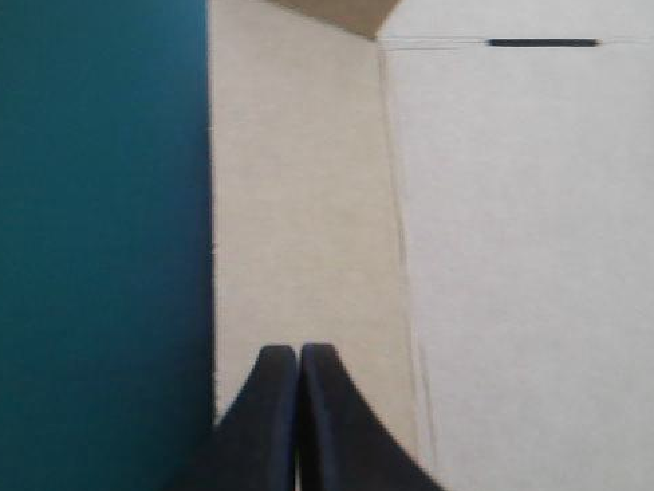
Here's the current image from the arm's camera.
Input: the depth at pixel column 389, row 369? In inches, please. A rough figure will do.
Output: 11 in
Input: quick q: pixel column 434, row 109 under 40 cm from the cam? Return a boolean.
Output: true
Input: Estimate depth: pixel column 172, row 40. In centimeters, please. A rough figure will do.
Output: 32 cm
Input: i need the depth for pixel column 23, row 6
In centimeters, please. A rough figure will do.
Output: 32 cm
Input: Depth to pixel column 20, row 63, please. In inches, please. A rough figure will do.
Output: 12 in
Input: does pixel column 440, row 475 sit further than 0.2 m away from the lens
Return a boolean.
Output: true
